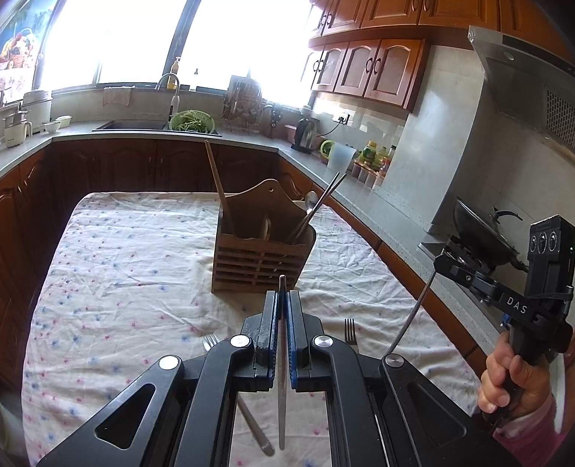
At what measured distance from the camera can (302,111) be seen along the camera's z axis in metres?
1.881

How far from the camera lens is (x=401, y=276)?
2.049ft

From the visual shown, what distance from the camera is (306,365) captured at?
0.072m

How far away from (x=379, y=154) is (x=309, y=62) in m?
1.004

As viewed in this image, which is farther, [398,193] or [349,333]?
[398,193]

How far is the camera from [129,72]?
117.8 cm

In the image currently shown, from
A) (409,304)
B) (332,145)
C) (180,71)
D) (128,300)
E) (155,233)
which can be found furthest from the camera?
(180,71)

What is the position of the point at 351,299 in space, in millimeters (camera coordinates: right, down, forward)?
(133, 136, 450)

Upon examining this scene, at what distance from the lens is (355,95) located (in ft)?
3.709

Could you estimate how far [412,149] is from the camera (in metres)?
0.905

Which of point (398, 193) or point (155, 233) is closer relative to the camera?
point (155, 233)

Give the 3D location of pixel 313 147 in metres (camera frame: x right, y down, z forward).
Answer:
(0.185, -0.599, 1.527)

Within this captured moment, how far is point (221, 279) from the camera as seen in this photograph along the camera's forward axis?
0.355 m

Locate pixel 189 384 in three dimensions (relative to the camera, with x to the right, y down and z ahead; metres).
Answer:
(-0.033, 0.051, 0.061)

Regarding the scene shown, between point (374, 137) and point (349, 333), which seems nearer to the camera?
point (349, 333)

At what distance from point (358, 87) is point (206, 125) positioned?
0.971m

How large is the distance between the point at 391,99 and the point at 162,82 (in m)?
1.524

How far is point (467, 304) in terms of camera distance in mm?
453

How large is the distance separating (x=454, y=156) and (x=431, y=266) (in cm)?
50.3

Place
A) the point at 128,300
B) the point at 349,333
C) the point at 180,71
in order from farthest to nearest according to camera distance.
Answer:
1. the point at 180,71
2. the point at 349,333
3. the point at 128,300

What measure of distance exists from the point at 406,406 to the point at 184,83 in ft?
6.456

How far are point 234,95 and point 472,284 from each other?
1.682 metres

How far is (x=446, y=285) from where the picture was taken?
508mm
